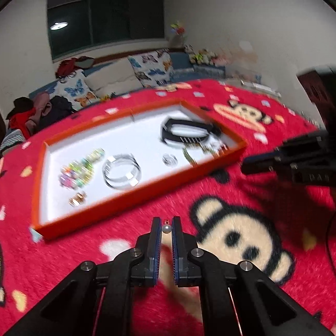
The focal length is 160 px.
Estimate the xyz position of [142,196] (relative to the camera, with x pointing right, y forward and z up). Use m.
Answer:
(-0.027, 0.168, -0.030)

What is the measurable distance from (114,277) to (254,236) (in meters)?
0.146

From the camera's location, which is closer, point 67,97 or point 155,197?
point 155,197

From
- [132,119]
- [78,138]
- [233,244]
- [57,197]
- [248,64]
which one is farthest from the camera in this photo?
[248,64]

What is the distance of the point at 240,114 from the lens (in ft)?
1.169

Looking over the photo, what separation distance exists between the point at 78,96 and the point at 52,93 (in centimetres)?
29.5

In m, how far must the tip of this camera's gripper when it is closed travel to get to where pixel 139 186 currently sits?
0.047

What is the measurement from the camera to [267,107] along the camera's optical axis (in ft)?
1.320

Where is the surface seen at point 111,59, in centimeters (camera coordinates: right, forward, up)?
(-77.6, 171.8, 152.0)

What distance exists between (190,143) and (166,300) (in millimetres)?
211

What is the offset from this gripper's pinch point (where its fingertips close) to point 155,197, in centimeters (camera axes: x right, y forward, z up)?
(-1.5, 5.4, 1.1)

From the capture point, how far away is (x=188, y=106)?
1.049ft

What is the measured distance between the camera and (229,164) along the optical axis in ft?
0.746

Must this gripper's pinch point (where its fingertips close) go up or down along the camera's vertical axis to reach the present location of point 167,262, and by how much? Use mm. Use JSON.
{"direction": "down", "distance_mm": 43}

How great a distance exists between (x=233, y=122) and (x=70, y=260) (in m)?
0.379

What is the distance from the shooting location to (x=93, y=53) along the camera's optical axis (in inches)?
65.83

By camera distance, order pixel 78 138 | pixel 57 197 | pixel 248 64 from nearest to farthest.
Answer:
pixel 57 197
pixel 78 138
pixel 248 64

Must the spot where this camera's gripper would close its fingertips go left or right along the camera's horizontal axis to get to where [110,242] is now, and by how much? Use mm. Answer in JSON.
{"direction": "left", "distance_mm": 59}

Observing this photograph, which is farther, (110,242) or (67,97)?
(67,97)

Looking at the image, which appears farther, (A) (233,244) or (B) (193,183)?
(B) (193,183)

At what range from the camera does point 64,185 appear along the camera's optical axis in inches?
7.57

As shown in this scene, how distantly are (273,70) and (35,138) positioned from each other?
7.312 feet

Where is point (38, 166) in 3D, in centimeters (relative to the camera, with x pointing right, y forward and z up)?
(-19.7, 18.3, 0.7)

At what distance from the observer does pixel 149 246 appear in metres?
0.083

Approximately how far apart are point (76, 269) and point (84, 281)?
0.010m

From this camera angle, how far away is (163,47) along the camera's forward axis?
229.0 cm

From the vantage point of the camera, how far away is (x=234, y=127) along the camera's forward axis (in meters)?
0.313
